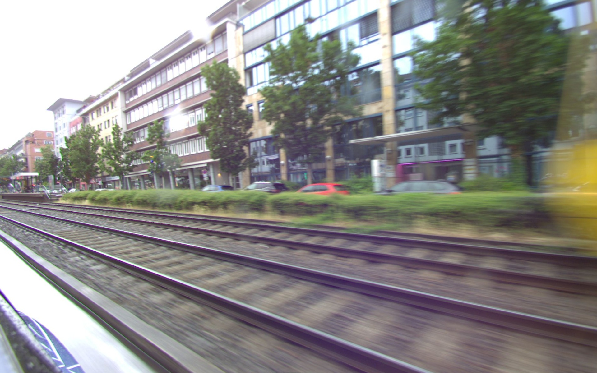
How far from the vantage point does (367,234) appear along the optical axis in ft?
28.0

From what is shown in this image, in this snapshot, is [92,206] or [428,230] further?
[92,206]

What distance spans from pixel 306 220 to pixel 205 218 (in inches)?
217

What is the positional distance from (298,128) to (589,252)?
1540 cm

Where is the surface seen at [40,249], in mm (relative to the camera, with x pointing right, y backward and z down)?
(-5943, -7273, 1451)

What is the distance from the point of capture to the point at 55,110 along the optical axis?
76.3 meters

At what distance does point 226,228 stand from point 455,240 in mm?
6833

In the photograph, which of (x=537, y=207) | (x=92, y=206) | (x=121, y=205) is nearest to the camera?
(x=537, y=207)

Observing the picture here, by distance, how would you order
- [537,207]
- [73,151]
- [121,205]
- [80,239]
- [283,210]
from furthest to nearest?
1. [73,151]
2. [121,205]
3. [283,210]
4. [80,239]
5. [537,207]

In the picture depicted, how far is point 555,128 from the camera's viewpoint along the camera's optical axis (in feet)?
42.8

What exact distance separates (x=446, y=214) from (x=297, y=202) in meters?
4.90

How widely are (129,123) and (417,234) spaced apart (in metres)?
51.1

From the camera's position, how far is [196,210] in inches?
568

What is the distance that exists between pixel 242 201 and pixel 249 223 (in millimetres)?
2755

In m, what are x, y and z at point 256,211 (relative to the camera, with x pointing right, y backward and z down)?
(-1.46, -12.04, 1.00)

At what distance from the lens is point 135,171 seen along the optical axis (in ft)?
150

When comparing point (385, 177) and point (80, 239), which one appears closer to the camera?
point (80, 239)

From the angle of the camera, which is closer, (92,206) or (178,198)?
(178,198)

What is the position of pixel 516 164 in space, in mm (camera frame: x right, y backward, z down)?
(9603, -13406, -874)

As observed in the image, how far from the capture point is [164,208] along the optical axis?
16.9 m

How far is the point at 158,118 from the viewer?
4093 cm

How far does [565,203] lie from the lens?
245 inches

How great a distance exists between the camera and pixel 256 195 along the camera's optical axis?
12.7 metres
